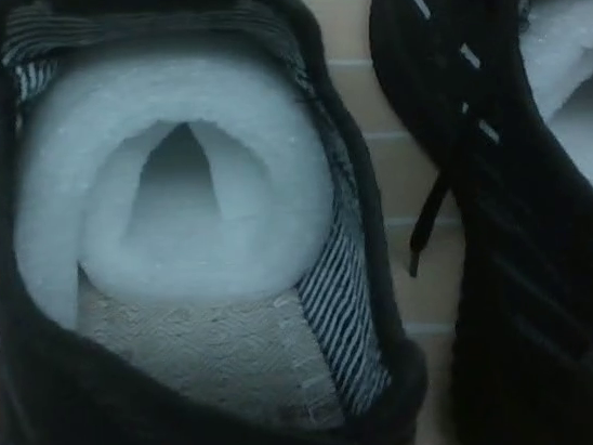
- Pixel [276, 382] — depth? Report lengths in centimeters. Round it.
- 21 cm
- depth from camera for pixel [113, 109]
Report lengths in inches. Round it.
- 8 in
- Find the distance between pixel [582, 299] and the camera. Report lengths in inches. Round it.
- 8 in
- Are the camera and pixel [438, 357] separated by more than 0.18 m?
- yep
